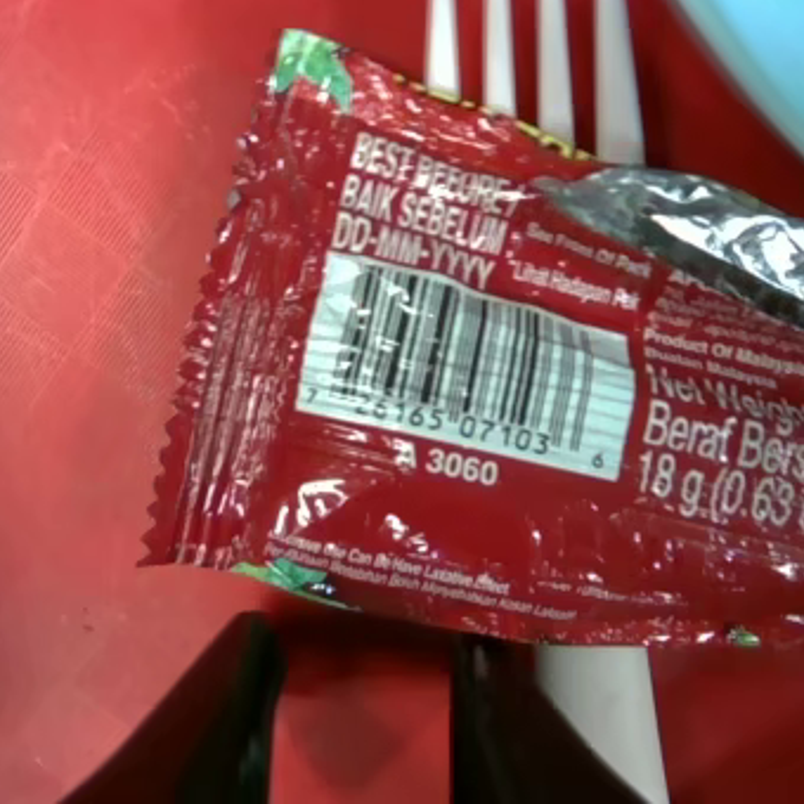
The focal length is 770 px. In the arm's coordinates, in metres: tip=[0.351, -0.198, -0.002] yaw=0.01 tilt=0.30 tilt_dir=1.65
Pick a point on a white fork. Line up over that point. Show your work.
White fork: pixel (554, 22)
Spot straight below the gripper: (358, 631)
Gap right in the image ≈ 0.022 m
Gap up in the image ≈ 0.075 m
Image right, in the arm's axes = (cos(yaw), sin(yaw)) = (cos(0.01), sin(0.01)) = (1.000, 0.010)
Image up, in the arm's axes = (-sin(yaw), cos(yaw)) = (-0.010, 1.000)
Move = gap right × image right + gap up × image up = 0.022 × (1.000, 0.010) + 0.075 × (-0.010, 1.000) = (0.021, 0.075) m
Target = tip + move = (0.351, -0.198) + (0.021, 0.075) = (0.372, -0.123) m
Length of the move = √(0.021² + 0.075²) = 0.078 m
Already lined up (within 0.02 m)? 0.078 ≥ 0.02, so no
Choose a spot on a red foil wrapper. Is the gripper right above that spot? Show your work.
Red foil wrapper: pixel (601, 426)
Spot straight below the gripper: (358, 631)
Gap right in the image ≈ 0.025 m
Gap up in the image ≈ 0.031 m
Image right, in the arm's axes = (cos(yaw), sin(yaw)) = (cos(0.01), sin(0.01)) = (1.000, 0.010)
Image up, in the arm's axes = (-sin(yaw), cos(yaw)) = (-0.010, 1.000)
Move = gap right × image right + gap up × image up = 0.025 × (1.000, 0.010) + 0.031 × (-0.010, 1.000) = (0.025, 0.031) m
Target = tip + move = (0.351, -0.198) + (0.025, 0.031) = (0.376, -0.167) m
Length of the move = √(0.025² + 0.031²) = 0.040 m
Lined up (within 0.02 m)? 0.040 ≥ 0.02, so no
